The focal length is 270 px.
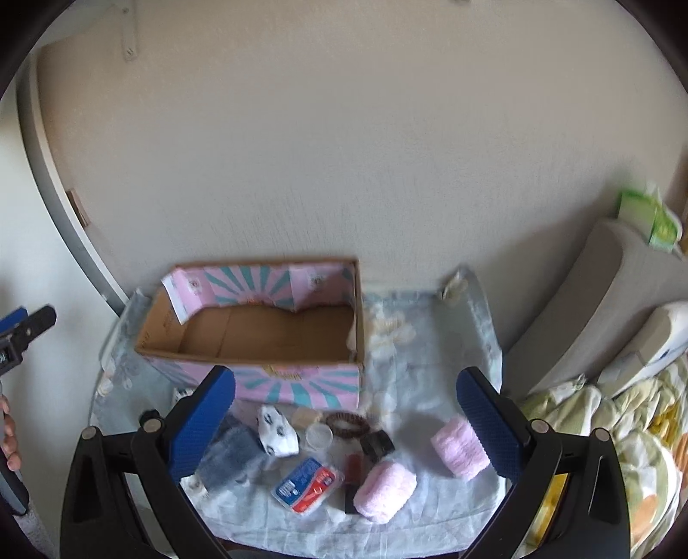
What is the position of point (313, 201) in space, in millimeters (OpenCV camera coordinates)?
(-37, -108, 307)

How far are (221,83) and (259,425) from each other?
15.00 inches

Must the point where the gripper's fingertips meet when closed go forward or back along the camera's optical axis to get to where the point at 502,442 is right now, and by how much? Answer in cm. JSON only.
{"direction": "back", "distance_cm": 6.4}

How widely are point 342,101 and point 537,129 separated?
24.0 cm

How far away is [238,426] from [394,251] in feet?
1.00

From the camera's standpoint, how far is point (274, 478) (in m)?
0.25

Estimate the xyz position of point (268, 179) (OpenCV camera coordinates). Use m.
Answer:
(-0.088, -0.131, 0.283)

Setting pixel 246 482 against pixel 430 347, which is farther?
pixel 430 347

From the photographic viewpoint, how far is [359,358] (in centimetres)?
25.9

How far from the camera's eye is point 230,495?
227mm

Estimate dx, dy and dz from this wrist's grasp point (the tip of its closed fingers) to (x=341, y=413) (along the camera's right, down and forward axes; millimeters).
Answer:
(-4, 116, 175)

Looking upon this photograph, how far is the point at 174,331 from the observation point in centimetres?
35.8

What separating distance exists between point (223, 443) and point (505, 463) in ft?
0.92

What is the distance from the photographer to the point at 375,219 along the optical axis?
326 millimetres

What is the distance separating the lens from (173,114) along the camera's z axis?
0.20 meters

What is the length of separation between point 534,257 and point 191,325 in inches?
22.91

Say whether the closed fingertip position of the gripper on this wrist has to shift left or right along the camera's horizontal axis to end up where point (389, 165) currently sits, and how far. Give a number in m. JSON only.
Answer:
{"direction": "right", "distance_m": 0.050}

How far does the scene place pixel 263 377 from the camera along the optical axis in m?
0.27

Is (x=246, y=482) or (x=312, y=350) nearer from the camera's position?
(x=246, y=482)

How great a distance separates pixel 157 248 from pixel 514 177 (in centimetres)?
52.6

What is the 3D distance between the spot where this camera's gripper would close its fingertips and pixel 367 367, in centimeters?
23.1

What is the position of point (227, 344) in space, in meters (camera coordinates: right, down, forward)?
(-0.178, 0.083, 0.371)

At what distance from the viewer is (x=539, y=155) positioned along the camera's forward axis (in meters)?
0.24

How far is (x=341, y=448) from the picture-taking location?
277 mm
